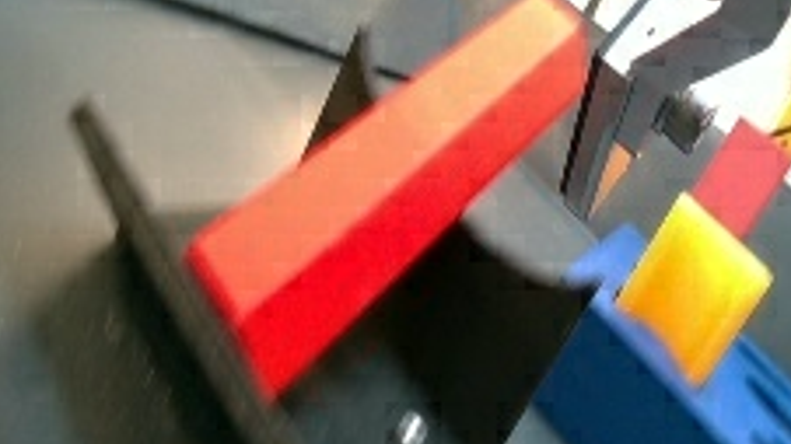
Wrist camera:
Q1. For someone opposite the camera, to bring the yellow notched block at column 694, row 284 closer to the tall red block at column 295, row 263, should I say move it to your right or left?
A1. right

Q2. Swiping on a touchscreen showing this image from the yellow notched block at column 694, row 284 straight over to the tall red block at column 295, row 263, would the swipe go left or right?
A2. left

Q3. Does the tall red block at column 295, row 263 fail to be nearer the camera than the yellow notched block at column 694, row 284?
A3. no

